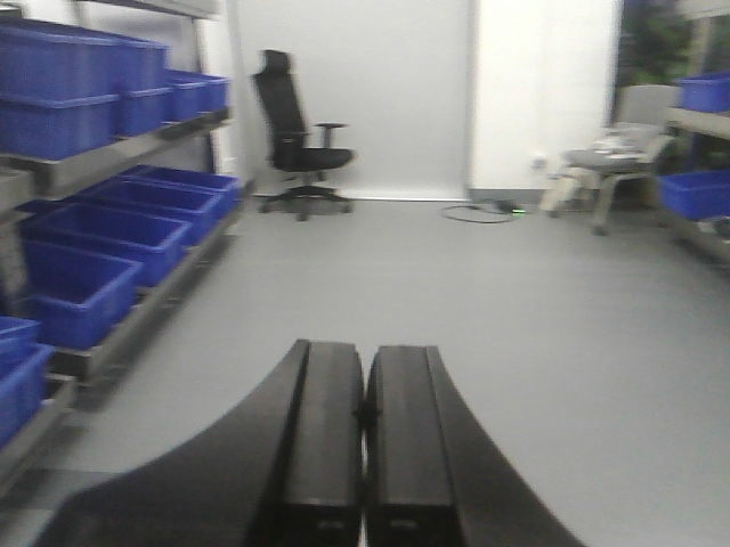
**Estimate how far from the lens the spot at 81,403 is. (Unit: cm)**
174.7 centimetres

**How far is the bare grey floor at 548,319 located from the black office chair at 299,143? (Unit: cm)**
203.9 centimetres

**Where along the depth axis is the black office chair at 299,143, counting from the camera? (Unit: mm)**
3658 millimetres

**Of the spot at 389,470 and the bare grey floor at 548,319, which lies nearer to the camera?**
The spot at 389,470

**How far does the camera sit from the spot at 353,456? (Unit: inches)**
3.5 inches

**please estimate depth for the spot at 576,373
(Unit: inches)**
74.2 inches

